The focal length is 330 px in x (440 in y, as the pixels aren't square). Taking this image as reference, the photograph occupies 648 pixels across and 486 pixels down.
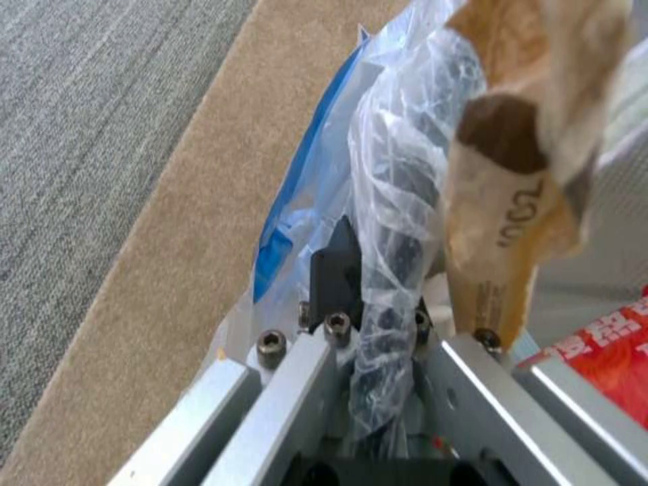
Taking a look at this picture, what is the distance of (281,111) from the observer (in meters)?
0.533

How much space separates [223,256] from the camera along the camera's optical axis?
1.411ft

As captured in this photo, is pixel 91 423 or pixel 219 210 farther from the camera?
pixel 219 210

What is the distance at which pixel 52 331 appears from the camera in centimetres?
35.8

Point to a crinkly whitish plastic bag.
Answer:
(398, 181)

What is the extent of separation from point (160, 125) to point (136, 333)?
0.752 ft

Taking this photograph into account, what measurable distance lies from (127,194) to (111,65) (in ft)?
0.587

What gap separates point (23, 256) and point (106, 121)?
6.64 inches

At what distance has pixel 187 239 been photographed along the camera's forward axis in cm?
42.7

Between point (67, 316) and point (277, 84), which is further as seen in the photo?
point (277, 84)

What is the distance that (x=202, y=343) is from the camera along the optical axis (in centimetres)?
38.9

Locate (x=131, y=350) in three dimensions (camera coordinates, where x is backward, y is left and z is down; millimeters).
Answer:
(-369, 218, 88)

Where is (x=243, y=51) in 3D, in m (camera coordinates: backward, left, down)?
(-0.562, 0.138, -0.251)

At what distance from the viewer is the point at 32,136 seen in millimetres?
428

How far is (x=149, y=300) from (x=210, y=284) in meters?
0.071

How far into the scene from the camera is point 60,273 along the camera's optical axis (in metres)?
0.380

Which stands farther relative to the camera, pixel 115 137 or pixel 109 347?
pixel 115 137

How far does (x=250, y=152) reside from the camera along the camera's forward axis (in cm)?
49.3
